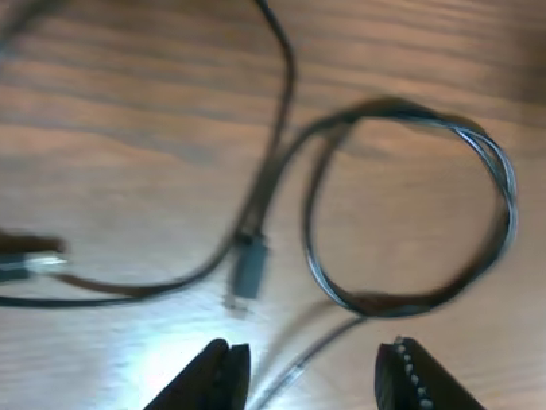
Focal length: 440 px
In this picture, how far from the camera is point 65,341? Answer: Around 213 mm.
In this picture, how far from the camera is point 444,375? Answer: Around 73 mm.
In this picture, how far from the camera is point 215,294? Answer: Around 229 mm.
